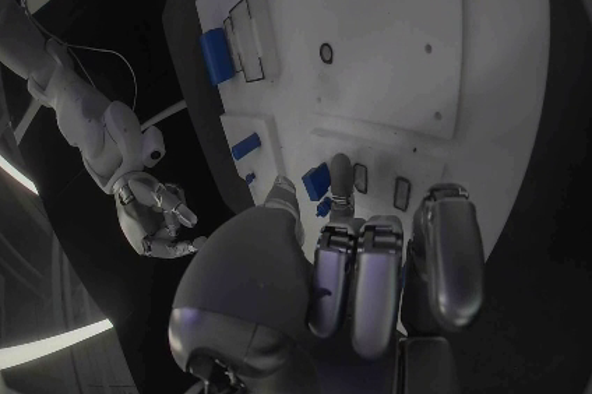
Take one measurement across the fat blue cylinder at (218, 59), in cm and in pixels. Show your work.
Physical size ≈ 6.1 cm
Edge pixels: (210, 29), (224, 80)
Size in the image = sqrt((224 - 210)^2 + (80 - 29)^2) = 53 px
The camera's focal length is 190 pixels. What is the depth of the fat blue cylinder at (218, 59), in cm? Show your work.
Distance from the camera = focal length * physical size / size in the image = 190 * 6.1 / 53 = 21.9 cm
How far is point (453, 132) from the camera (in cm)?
8.4
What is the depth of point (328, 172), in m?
0.182
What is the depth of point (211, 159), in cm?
58.2
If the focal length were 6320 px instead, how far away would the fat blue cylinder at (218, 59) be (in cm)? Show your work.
Distance from the camera = focal length * physical size / size in the image = 6320 * 6.1 / 53 = 727.4 cm
